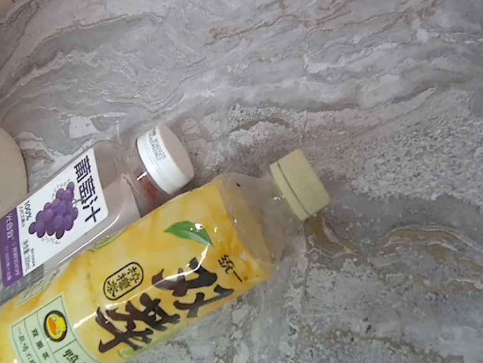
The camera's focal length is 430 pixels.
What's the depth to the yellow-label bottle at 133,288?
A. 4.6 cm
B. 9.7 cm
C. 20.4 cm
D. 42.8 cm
C. 20.4 cm
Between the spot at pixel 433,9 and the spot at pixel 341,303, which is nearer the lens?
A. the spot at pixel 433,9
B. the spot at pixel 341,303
B. the spot at pixel 341,303
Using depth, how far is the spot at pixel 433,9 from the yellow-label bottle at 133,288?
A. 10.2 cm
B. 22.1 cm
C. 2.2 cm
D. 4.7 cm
B. 22.1 cm
